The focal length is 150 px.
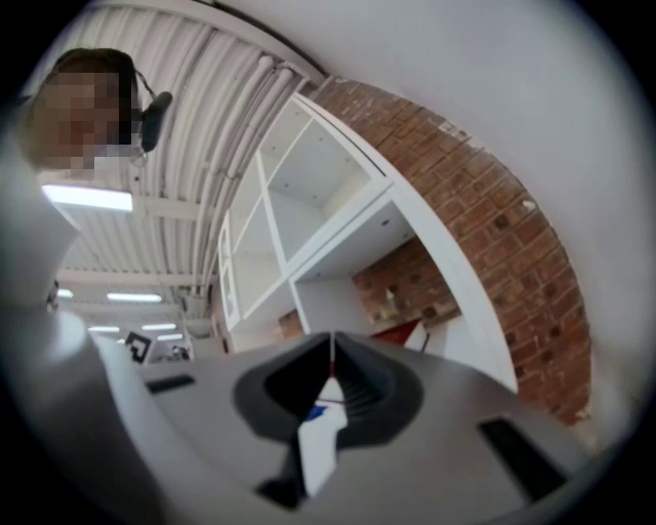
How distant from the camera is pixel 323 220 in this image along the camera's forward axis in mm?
570

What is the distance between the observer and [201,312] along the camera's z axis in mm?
3009

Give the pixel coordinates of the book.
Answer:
(402, 333)

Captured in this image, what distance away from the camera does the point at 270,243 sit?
69.4 centimetres

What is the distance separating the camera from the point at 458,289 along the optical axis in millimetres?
131

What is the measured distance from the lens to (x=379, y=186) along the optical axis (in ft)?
0.62

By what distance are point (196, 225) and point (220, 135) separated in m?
1.51

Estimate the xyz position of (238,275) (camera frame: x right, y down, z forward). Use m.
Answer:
(-0.419, 0.058, 0.634)

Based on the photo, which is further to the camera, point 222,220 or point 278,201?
point 222,220

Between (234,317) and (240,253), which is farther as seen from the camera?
(240,253)

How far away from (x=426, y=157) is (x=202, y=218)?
1896 millimetres

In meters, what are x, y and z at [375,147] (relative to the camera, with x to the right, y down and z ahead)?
(0.179, -0.460, 0.515)

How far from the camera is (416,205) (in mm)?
161

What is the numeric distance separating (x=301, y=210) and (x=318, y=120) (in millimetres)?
279

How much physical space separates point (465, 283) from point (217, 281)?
127.31 inches

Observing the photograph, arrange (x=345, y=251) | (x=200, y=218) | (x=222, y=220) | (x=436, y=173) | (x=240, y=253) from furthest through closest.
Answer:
(x=222, y=220) → (x=200, y=218) → (x=240, y=253) → (x=436, y=173) → (x=345, y=251)

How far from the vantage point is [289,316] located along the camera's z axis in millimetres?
852

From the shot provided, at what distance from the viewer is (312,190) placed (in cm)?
51.3
